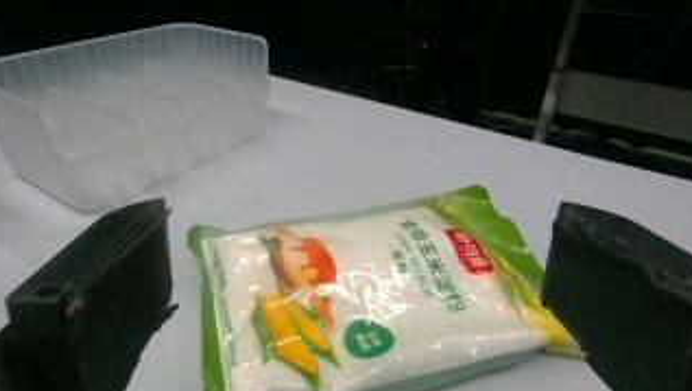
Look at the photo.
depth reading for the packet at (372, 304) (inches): 10
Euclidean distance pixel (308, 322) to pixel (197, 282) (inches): 4
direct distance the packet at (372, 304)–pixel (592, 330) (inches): 7
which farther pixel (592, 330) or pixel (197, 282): pixel (197, 282)
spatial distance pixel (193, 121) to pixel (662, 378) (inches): 15
